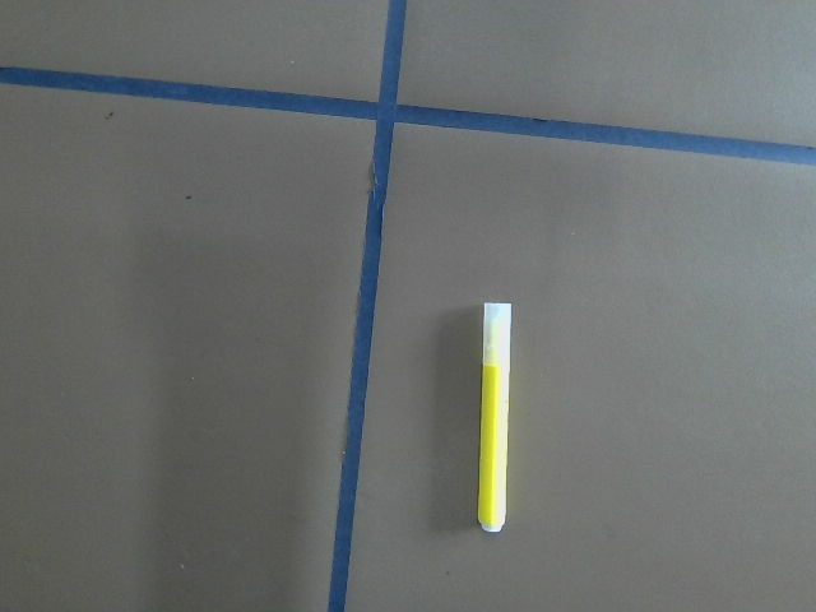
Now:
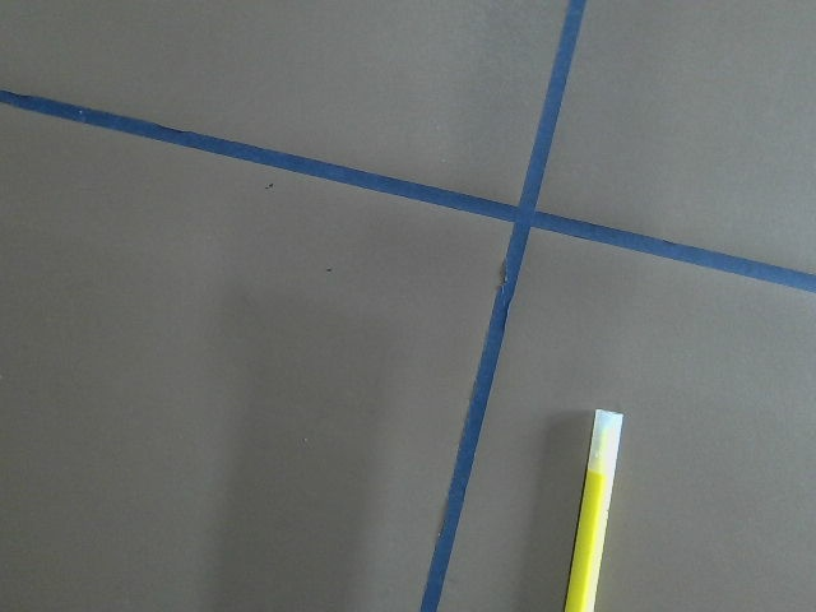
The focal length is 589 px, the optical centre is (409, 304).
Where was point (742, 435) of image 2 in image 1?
[634, 308]
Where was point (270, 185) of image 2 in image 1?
[111, 114]
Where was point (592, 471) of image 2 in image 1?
[486, 365]
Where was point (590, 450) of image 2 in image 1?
[483, 345]
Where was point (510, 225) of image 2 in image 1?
[373, 123]
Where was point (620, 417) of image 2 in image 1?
[508, 307]
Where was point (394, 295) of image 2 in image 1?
[261, 214]
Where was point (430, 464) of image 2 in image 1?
[324, 383]
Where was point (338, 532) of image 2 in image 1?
[241, 465]
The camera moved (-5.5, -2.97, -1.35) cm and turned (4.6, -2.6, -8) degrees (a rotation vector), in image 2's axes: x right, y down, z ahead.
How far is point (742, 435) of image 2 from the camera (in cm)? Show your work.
Same point in image 1: (634, 308)
Lens distortion: small
Without the rotation = (634, 308) rotated by (-4.6, 2.6, 8) degrees = (660, 390)
Parallax in x = 660 - 742 = -82 px
Pixels from centre = 660 - 409 = 251 px
Depth = (focal length × move right - pixels from centre × move ahead) / parallax = (589 × (-5.5) - 251 × (-1.35)) / (-82) = (-3239.5 - (-338.85)) / (-82) = -2900.65 / (-82) = 35.4 cm
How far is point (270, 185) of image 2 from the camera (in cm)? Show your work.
Same point in image 1: (111, 114)
Lens distortion: small
Without the rotation = (111, 114) rotated by (-4.6, 2.6, 8) degrees = (175, 132)
Parallax in x = 175 - 270 = -95 px
Pixels from centre = 175 - 409 = -234 px
Depth = (focal length × move right - pixels from centre × move ahead) / parallax = (589 × (-5.5) - (-234) × (-1.35)) / (-95) = (-3239.5 - 315.9) / (-95) = -3555.4 / (-95) = 37.4 cm
